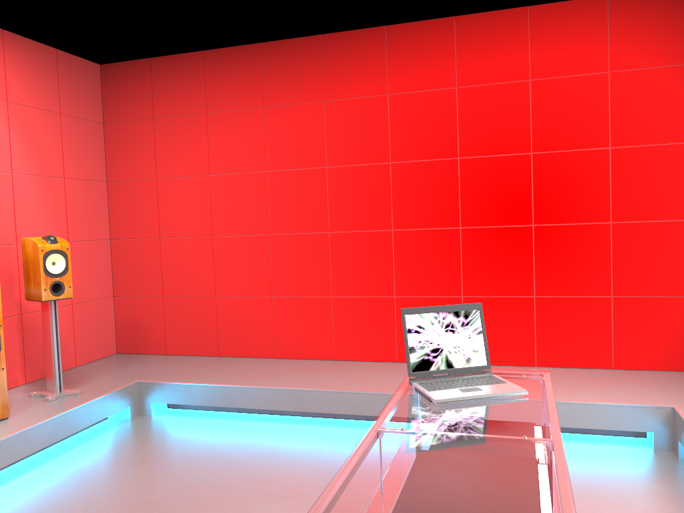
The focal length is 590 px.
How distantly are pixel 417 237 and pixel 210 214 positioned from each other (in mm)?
1716

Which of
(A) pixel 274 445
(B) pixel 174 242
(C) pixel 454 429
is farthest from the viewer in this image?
(B) pixel 174 242

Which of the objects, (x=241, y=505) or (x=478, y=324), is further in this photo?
(x=241, y=505)

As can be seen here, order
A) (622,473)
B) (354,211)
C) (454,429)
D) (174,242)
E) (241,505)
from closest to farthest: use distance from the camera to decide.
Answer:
(454,429)
(241,505)
(622,473)
(354,211)
(174,242)

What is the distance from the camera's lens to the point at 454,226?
14.1 feet

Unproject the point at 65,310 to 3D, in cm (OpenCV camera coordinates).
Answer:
(-216, 43, 463)

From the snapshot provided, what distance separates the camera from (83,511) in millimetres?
2789

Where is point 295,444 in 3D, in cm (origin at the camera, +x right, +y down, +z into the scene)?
(-28, 113, 355)

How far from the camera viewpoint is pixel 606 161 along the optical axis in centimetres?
397

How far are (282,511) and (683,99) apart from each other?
3.48 m

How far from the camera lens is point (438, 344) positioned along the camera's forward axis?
2.28 metres

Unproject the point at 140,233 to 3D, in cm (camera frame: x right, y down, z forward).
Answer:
(-172, -20, 505)

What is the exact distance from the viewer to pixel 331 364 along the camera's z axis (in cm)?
450

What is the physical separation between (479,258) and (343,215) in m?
1.07

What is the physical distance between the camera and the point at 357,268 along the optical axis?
4518 millimetres

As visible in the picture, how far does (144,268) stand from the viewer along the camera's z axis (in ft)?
16.6

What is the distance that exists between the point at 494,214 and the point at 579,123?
32.3 inches

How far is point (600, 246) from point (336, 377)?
2.00 metres

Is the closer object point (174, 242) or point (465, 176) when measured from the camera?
point (465, 176)

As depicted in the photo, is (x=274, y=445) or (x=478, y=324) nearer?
(x=478, y=324)

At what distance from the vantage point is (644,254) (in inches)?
155

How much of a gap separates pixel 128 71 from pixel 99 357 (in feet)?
7.94

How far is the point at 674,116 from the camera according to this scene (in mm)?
3835
